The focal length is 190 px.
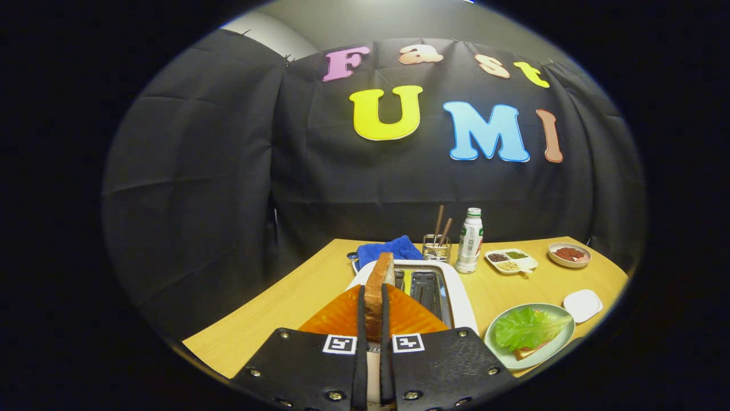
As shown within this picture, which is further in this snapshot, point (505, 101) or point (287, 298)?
point (505, 101)

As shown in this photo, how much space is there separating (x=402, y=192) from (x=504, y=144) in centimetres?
48.8

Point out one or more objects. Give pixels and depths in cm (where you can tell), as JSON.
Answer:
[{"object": "white two-slot toaster", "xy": [457, 291], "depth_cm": 15.4}, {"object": "crinkled green lettuce leaf", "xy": [527, 328]}, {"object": "wooden bench", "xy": [297, 297], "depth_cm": 36.4}, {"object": "pale green round plate", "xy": [562, 337]}]

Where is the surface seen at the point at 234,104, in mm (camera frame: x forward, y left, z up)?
(516, 609, 553)

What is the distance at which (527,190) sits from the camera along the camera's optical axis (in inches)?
22.32

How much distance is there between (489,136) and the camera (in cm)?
56.7

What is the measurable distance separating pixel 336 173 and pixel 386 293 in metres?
0.693

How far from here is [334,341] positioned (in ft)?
0.206

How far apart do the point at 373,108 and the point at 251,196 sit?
27.29 inches

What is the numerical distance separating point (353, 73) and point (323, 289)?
3.347ft

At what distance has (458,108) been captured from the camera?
578 millimetres

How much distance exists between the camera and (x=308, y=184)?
2.590 feet

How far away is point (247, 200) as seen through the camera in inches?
28.03

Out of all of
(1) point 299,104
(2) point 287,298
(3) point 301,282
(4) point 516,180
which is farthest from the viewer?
(1) point 299,104

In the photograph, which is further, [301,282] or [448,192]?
[448,192]

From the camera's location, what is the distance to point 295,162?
0.784 meters

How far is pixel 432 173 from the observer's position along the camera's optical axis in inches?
26.09

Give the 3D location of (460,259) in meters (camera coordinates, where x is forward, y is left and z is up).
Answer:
(0.457, -0.245, -0.146)
